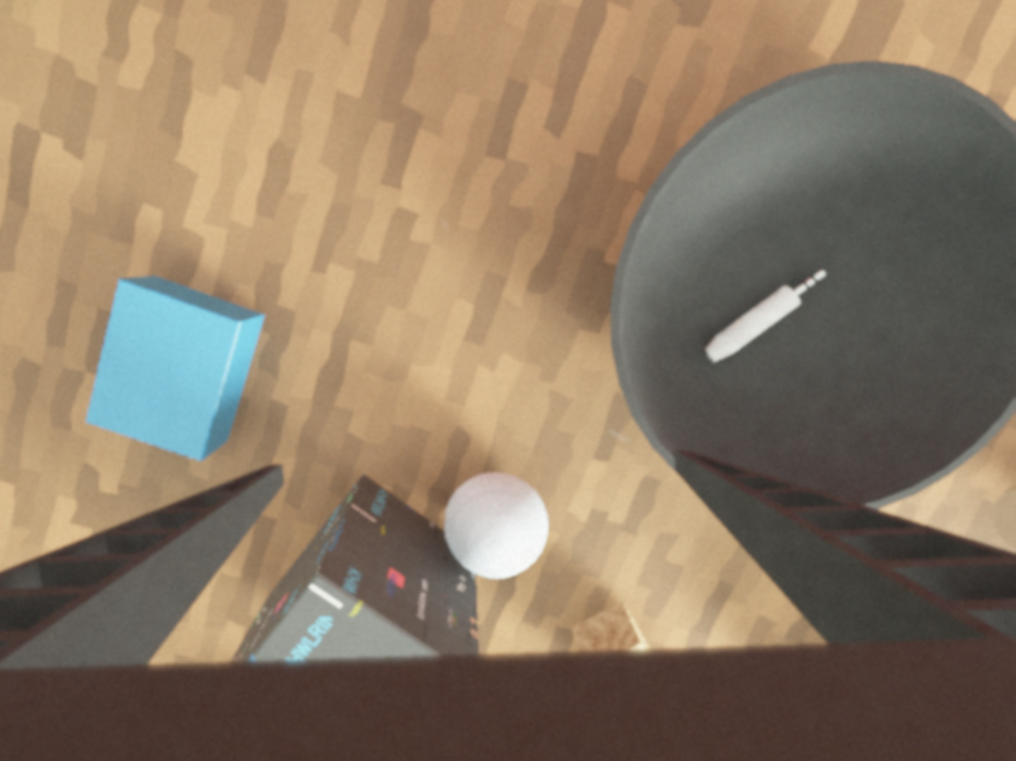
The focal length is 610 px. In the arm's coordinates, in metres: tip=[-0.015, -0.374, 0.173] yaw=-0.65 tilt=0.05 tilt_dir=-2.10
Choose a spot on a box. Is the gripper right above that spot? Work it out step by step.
Box: pixel (368, 589)
Where the gripper would land: (474, 400)
Gap right in the picture ≈ -0.035 m
Gap up in the picture ≈ -0.039 m
Picture right, in the arm's axes = (cos(yaw), sin(yaw)) = (cos(-0.65), sin(-0.65)) = (0.796, -0.605)
Picture up, in the arm's axes = (-sin(yaw), cos(yaw)) = (0.605, 0.796)
Move = gap right · picture right + gap up · picture up = -0.035 · (0.796, -0.605) + (-0.039) · (0.605, 0.796) = (-0.051, -0.010) m
Goal = tip + move = (-0.015, -0.374) + (-0.051, -0.010) = (-0.066, -0.384) m
Distance to move = √((-0.051)² + (-0.010)²) = 0.052 m
Lined up (within 0.02 m)? 0.052 ≥ 0.02, so no
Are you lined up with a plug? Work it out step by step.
Plug: pixel (760, 318)
Where the gripper would land: (474, 400)
Gap right in the picture ≈ 0.107 m
Gap up in the picture ≈ 0.031 m
Picture right, in the arm's axes = (cos(yaw), sin(yaw)) = (cos(-0.65), sin(-0.65)) = (0.796, -0.605)
Picture up, in the arm's axes = (-sin(yaw), cos(yaw)) = (0.605, 0.796)
Move = gap right · picture right + gap up · picture up = 0.107 · (0.796, -0.605) + 0.031 · (0.605, 0.796) = (0.104, -0.040) m
Goal = tip + move = (-0.015, -0.374) + (0.104, -0.040) = (0.089, -0.414) m
Distance to move = √(0.104² + (-0.040)²) = 0.111 m
Lined up (within 0.02 m)? 0.111 ≥ 0.02, so no
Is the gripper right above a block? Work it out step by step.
Block: pixel (173, 366)
Where the gripper would land: (474, 400)
Gap right in the picture ≈ -0.106 m
Gap up in the picture ≈ 0.024 m
Picture right, in the arm's axes = (cos(yaw), sin(yaw)) = (cos(-0.65), sin(-0.65)) = (0.796, -0.605)
Picture up, in the arm's axes = (-sin(yaw), cos(yaw)) = (0.605, 0.796)
Move = gap right · picture right + gap up · picture up = -0.106 · (0.796, -0.605) + 0.024 · (0.605, 0.796) = (-0.070, 0.083) m
Goal = tip + move = (-0.015, -0.374) + (-0.070, 0.083) = (-0.085, -0.291) m
Distance to move = √((-0.070)² + 0.083²) = 0.109 m
Lined up (within 0.02 m)? 0.109 ≥ 0.02, so no
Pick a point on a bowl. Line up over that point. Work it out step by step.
Bowl: pixel (881, 310)
Where the gripper would land: (474, 400)
Gap right in the picture ≈ 0.154 m
Gap up in the picture ≈ 0.032 m
Picture right, in the arm's axes = (cos(yaw), sin(yaw)) = (cos(-0.65), sin(-0.65)) = (0.796, -0.605)
Picture up, in the arm's axes = (-sin(yaw), cos(yaw)) = (0.605, 0.796)
Move = gap right · picture right + gap up · picture up = 0.154 · (0.796, -0.605) + 0.032 · (0.605, 0.796) = (0.142, -0.068) m
Goal = tip + move = (-0.015, -0.374) + (0.142, -0.068) = (0.127, -0.442) m
Distance to move = √(0.142² + (-0.068)²) = 0.157 m
Lined up already (within 0.02 m)? 0.157 ≥ 0.02, so no
